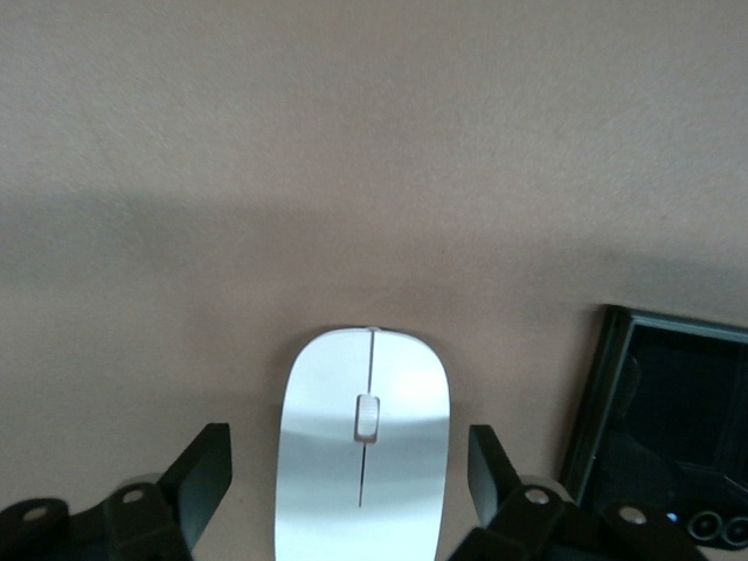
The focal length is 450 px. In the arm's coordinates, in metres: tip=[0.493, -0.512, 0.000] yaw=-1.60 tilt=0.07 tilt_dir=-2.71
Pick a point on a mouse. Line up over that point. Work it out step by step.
Mouse: at (365, 417)
Where the gripper would land: (349, 456)
Error right in the picture: about 0.006 m
Error up in the picture: about 0.021 m
Picture right, in the arm's axes = (cos(yaw), sin(yaw)) = (cos(-1.60), sin(-1.60)) = (-0.029, -1.000)
Picture up, in the arm's axes = (-sin(yaw), cos(yaw)) = (1.000, -0.029)
Move = error right * picture right + error up * picture up = 0.006 * (-0.029, -1.000) + 0.021 * (1.000, -0.029) = (0.021, -0.007) m
Goal = tip + move = (0.493, -0.512) + (0.021, -0.007) = (0.514, -0.519) m
Distance to move = sqrt(0.021^2 + (-0.007)^2) = 0.022 m
Lined up already (within 0.02 m)? 0.022 >= 0.02, so no
